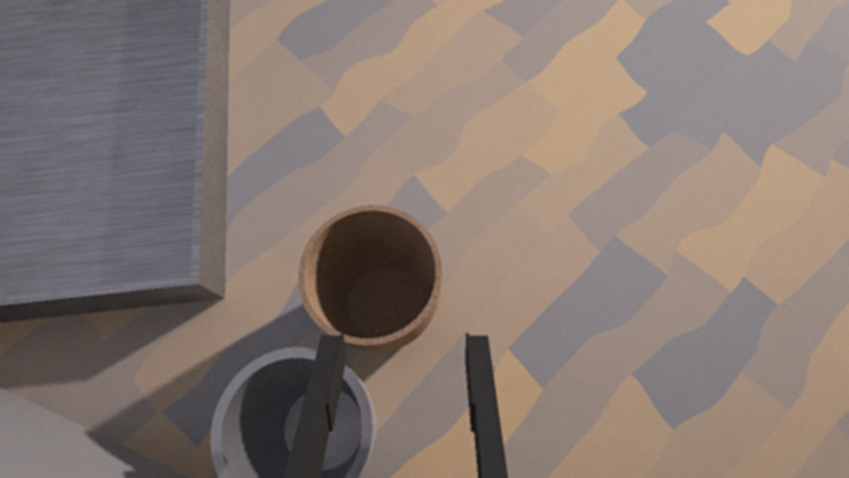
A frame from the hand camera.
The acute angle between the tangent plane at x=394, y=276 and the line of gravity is 89 degrees.
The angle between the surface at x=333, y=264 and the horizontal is 84 degrees.
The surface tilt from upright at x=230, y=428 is 2 degrees.
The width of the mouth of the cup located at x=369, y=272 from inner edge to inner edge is 5 centimeters.
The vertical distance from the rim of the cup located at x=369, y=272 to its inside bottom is 6 centimeters.
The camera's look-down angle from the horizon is 71 degrees.
